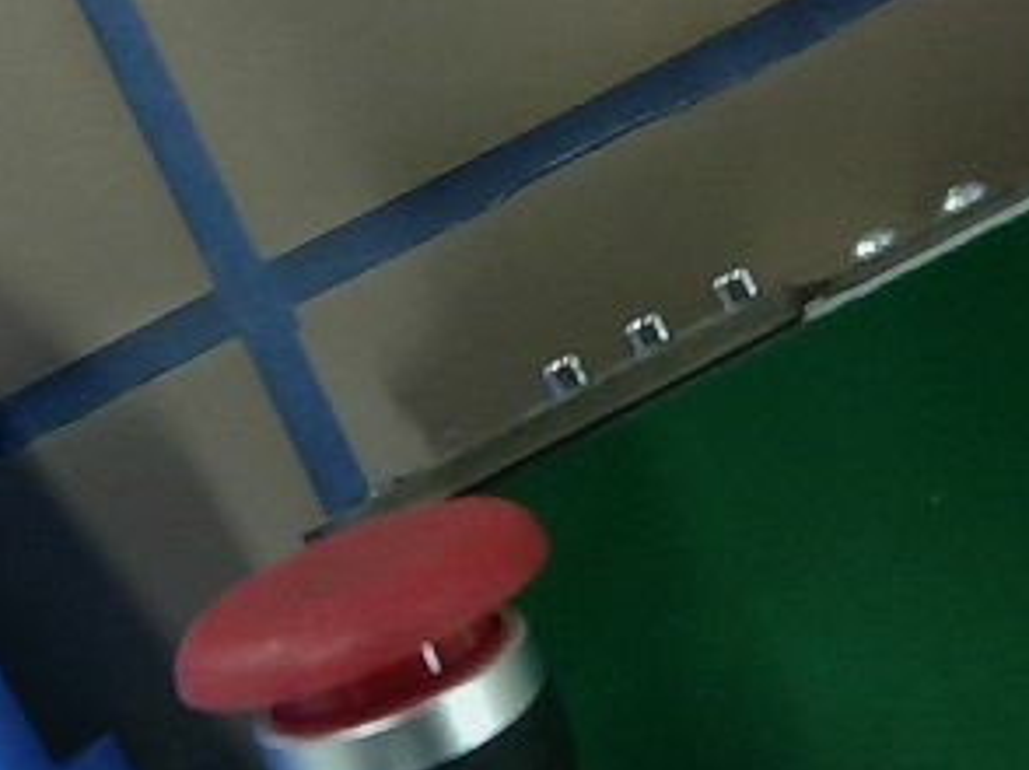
the red-capped button longest visible dimension: 3.7 cm
the red-capped button depth from viewpoint: 14.9 cm
